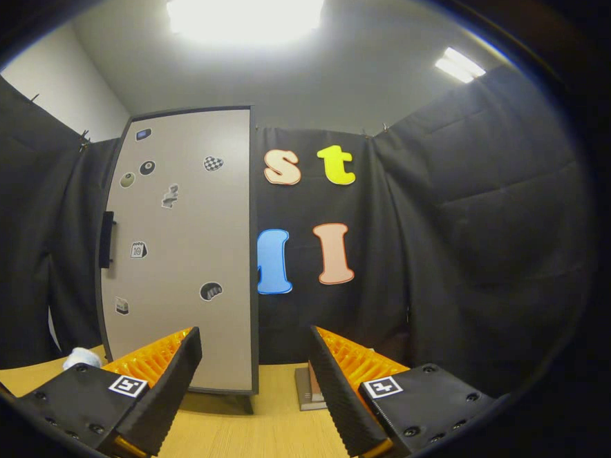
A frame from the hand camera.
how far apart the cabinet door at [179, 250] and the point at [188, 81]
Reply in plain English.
Straight-line distance, the cabinet door at [179, 250] to the point at [188, 81]: 247.2 centimetres.
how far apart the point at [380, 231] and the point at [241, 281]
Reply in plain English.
Straight-line distance, the point at [380, 231] to the point at [241, 281]: 70.3 centimetres.
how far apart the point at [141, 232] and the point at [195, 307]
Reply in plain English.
Straight-line distance, the point at [141, 232] to the point at [195, 307]: 21.3 centimetres.
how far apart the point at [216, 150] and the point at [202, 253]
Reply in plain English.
Straight-line distance, the point at [216, 150] to the point at [202, 253]: 26.3 centimetres.
